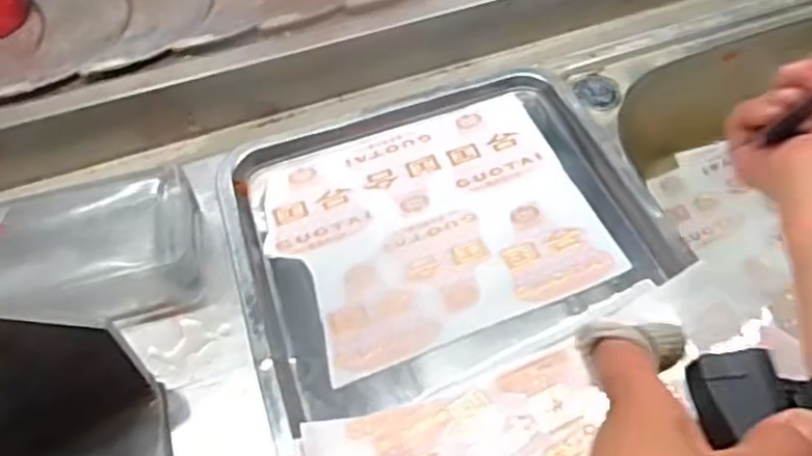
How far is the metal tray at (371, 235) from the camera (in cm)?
51.9
